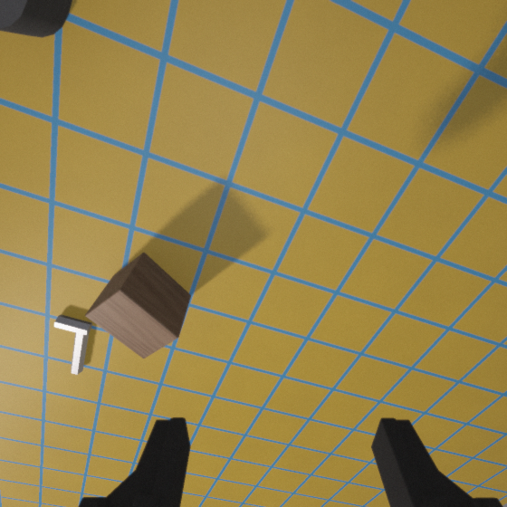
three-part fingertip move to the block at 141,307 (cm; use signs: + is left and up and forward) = (+6, +2, +4)
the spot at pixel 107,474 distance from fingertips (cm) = 27
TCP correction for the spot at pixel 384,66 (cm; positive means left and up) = (-4, +12)
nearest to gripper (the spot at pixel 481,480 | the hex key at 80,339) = hex key at 80,339
